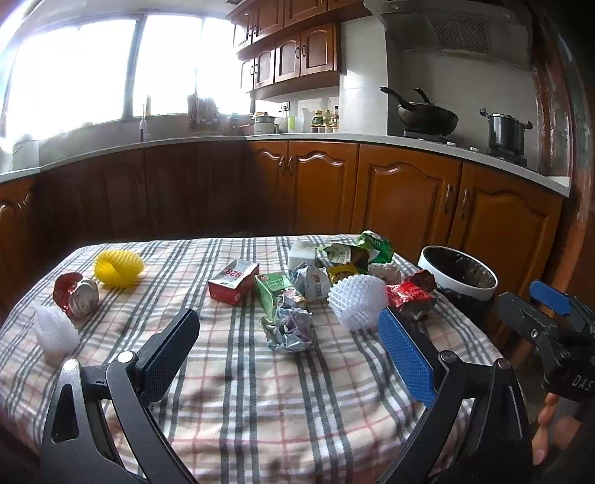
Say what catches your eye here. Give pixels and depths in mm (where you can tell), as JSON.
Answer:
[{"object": "white box", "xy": [302, 253], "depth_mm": 423}, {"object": "red carton", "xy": [232, 282], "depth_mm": 333}, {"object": "white foam net", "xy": [359, 302]}, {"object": "green carton", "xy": [273, 288], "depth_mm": 326}, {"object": "red wrapper", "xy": [409, 295], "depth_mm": 272}, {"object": "checked tablecloth", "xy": [242, 379], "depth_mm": 207}]

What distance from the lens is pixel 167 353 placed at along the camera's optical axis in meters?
0.076

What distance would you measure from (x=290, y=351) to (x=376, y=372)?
10.0 cm

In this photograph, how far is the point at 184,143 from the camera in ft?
4.097

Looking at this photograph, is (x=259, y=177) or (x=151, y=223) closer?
(x=151, y=223)

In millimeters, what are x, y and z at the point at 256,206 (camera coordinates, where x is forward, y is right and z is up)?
(1611, -216, 272)

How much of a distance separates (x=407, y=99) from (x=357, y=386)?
1.553m

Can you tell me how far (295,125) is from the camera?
150.7 cm

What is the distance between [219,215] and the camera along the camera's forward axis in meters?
1.600

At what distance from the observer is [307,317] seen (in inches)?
9.57

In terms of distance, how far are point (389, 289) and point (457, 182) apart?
0.643m

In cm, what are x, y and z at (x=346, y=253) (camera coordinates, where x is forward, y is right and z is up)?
(35.2, 9.5, -1.3)

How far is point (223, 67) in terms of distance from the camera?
1.767m

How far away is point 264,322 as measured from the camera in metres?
0.249

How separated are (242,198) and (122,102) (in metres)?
1.429

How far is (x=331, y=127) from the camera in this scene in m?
1.386
